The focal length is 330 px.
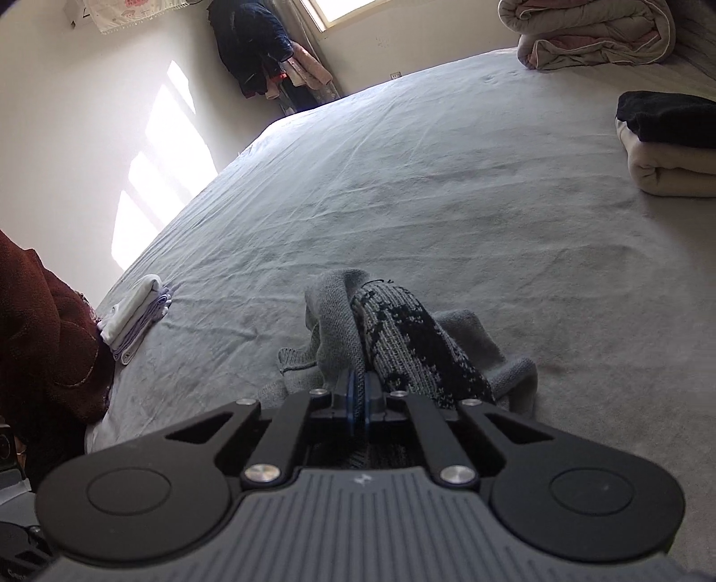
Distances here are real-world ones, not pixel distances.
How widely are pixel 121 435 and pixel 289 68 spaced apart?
257.9cm

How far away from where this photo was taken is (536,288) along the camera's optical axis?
0.801 feet

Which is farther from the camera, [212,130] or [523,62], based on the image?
[212,130]

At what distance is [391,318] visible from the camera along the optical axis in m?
0.146

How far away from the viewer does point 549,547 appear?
0.115 ft

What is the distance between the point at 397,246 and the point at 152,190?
1976 millimetres

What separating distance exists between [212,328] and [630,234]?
0.523 meters

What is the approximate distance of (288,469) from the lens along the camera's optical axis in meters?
0.059

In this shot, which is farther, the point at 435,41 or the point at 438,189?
the point at 435,41

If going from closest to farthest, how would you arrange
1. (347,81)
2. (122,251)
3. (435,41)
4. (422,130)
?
(422,130), (122,251), (435,41), (347,81)

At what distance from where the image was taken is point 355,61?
2.115 metres

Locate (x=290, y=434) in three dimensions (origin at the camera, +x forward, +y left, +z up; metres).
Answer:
(0.071, 0.016, -0.031)

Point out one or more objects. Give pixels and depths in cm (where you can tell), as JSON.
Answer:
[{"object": "dark red garment", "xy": [40, 336]}, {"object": "sweater", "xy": [403, 340], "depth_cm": 13.9}]

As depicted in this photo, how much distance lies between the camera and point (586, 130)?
1.170 feet

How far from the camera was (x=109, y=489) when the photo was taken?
41mm

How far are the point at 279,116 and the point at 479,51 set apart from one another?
170.6cm

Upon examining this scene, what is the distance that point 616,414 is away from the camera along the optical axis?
0.491ft

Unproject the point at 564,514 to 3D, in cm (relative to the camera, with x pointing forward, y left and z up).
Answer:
(4.1, -3.7, -3.9)
